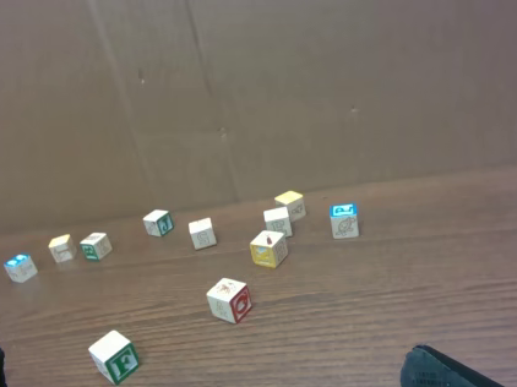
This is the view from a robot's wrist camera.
Input: Identify whether the pale cube @ (114, 355) is left or right of the gripper in the image.
Output: left
Input: How far forward, along the gripper's axis, is the pale cube @ (114, 355) from the tips of the jaws? (Unit: centimetres)
Output: 19.4
